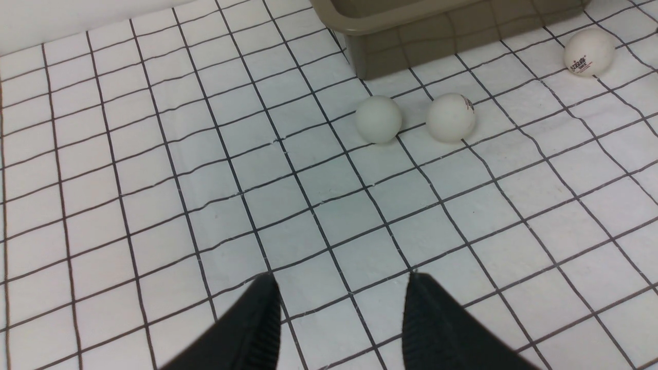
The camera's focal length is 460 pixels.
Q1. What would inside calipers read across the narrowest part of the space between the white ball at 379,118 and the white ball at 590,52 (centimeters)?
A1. 17.3 centimetres.

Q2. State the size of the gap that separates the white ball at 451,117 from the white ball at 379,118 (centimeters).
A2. 2.1 centimetres.

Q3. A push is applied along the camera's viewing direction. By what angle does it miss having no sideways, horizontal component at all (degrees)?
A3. 33°.

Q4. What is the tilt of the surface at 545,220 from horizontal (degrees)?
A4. 0°.

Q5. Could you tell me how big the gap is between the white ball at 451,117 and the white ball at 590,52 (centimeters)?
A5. 12.6 centimetres.

